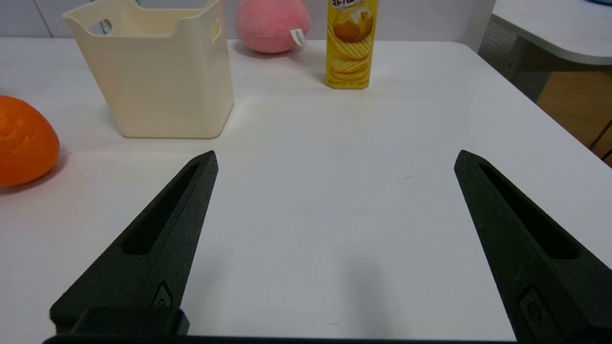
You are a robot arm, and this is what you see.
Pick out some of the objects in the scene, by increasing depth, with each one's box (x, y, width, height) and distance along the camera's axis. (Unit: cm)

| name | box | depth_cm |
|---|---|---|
| orange fruit | [0, 96, 60, 91] | 25.4 |
| beige plastic basket | [64, 0, 170, 138] | 28.1 |
| yellow snack box | [326, 0, 53, 89] | 37.3 |
| pink plush toy | [235, 0, 75, 54] | 47.6 |

